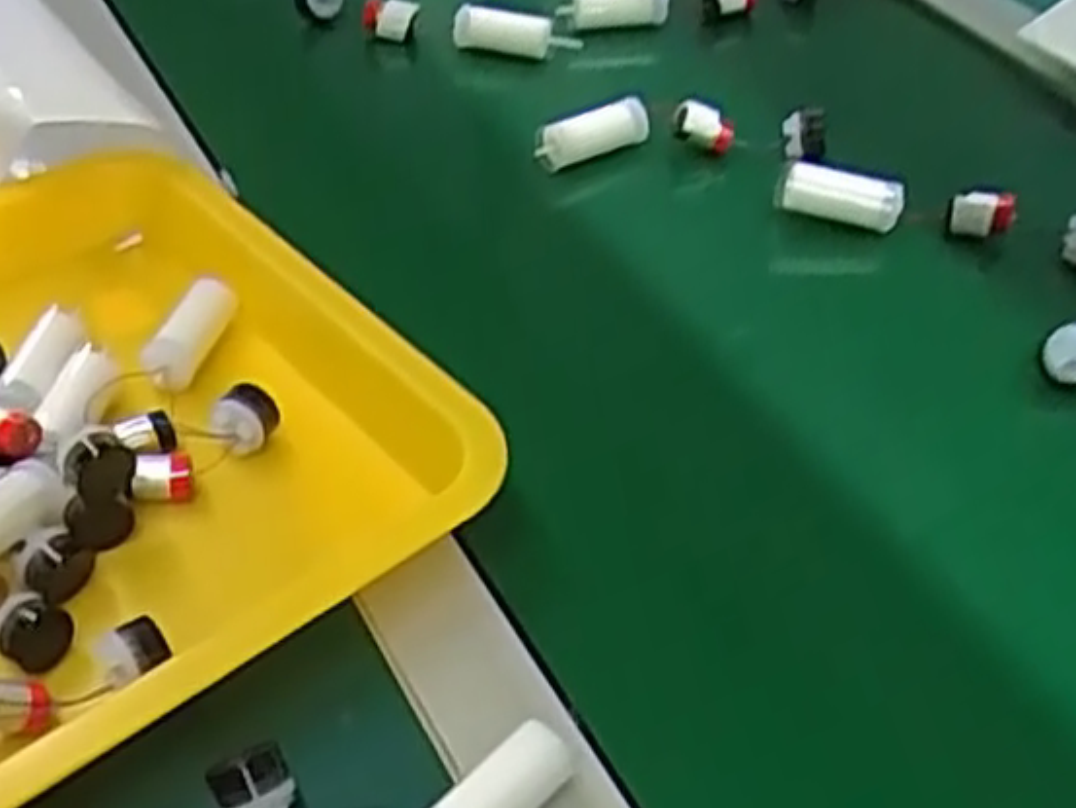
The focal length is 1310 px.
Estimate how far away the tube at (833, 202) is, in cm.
57.3
